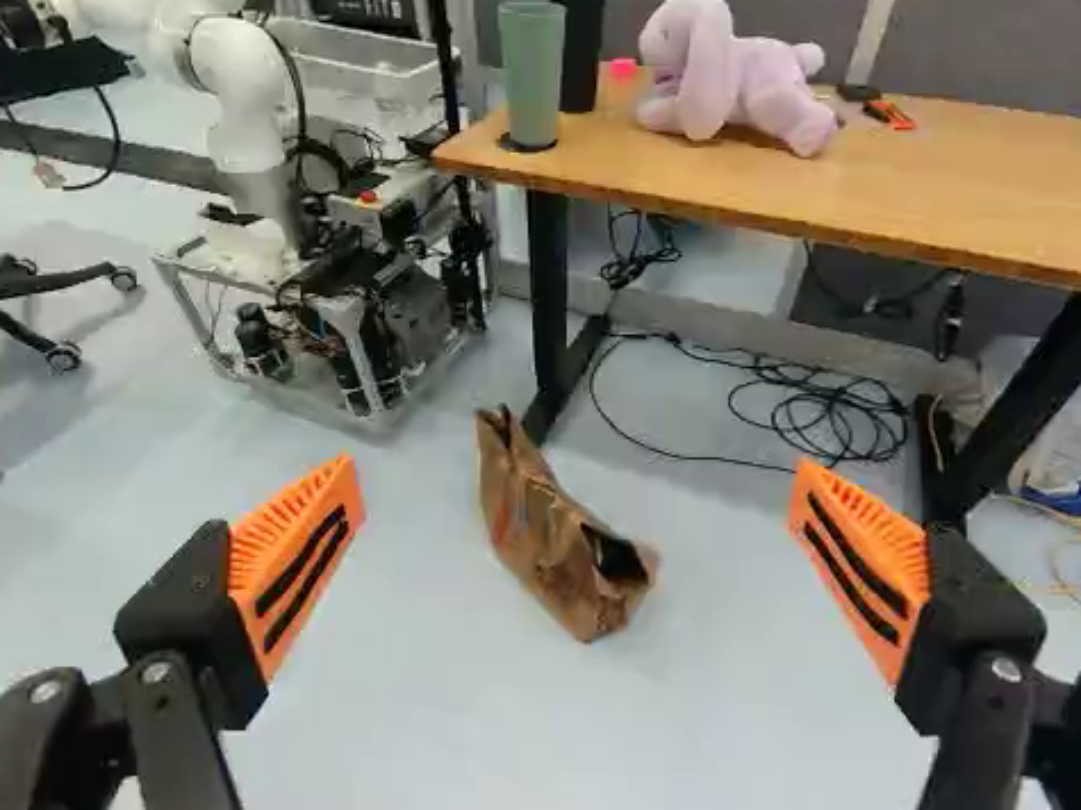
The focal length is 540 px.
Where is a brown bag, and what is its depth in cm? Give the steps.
Position in the image: (570, 538)
Opposite edges: (476, 458), (631, 612)
Size in the image = √((631 - 476)² + (612 - 458)²) = 218 px
Actual size ≈ 36.2 cm
Depth = focal length · actual size / size in the image = 540 · 36.2 / 218 = 89.7 cm
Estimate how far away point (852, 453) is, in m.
1.27
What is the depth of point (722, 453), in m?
1.26
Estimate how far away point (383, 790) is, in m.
0.79
